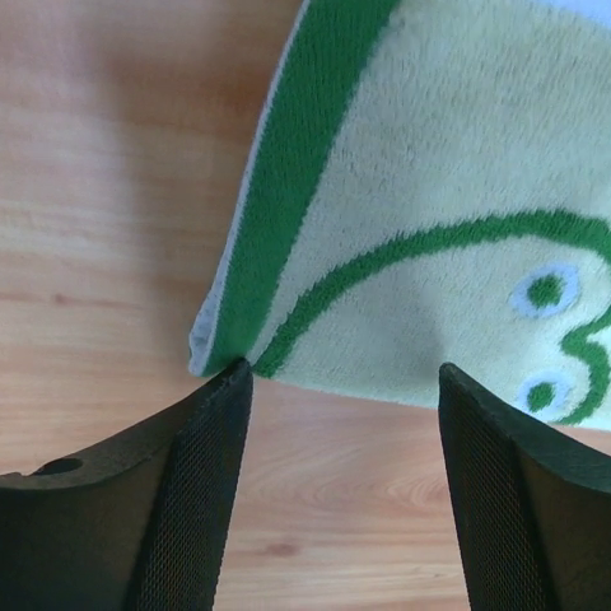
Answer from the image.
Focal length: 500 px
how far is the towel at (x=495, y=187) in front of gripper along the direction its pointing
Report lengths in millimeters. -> approximately 21 mm
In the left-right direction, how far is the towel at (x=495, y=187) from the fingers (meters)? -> right by 0.038 m
